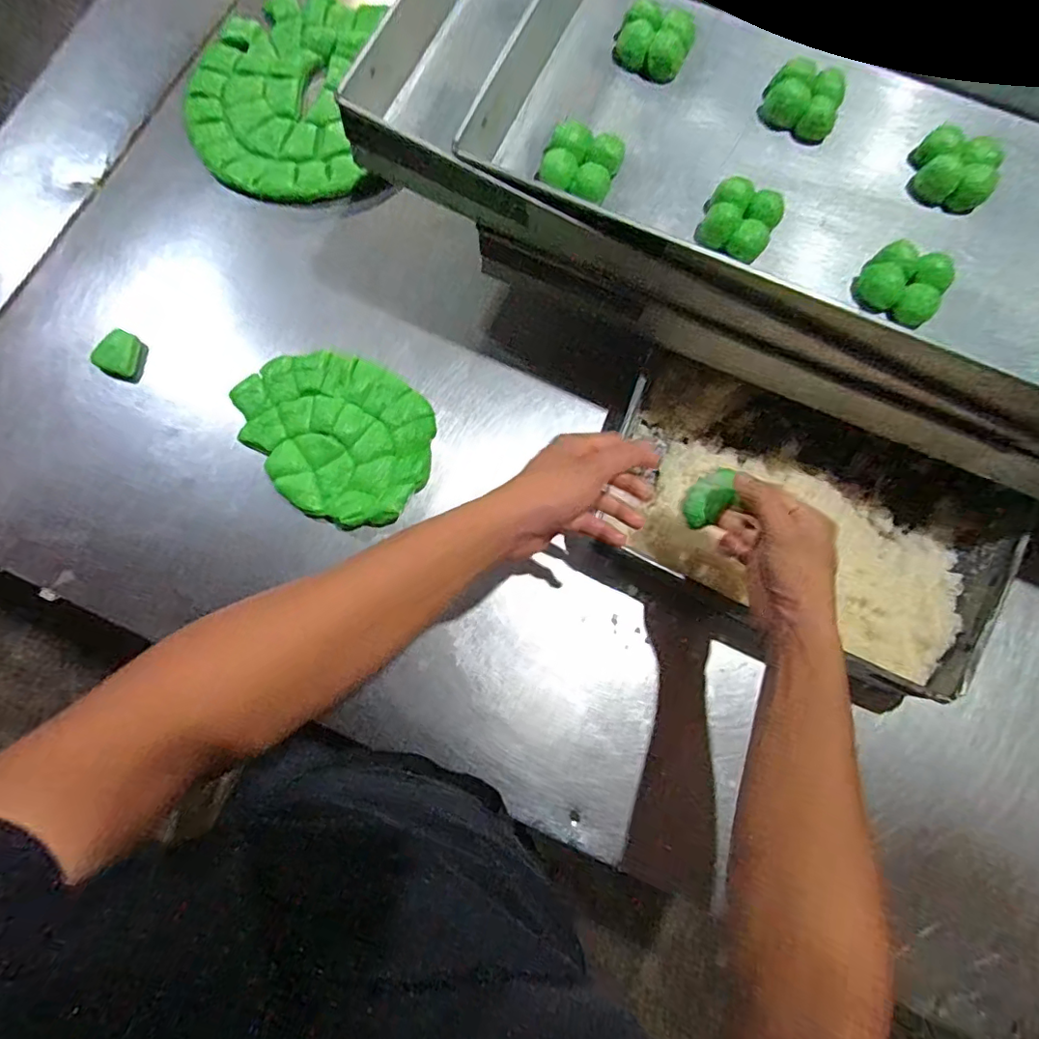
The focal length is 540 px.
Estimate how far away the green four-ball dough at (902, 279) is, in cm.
47.6
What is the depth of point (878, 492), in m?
0.508
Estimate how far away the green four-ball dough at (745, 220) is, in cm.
48.3
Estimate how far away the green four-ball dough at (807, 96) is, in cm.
51.2
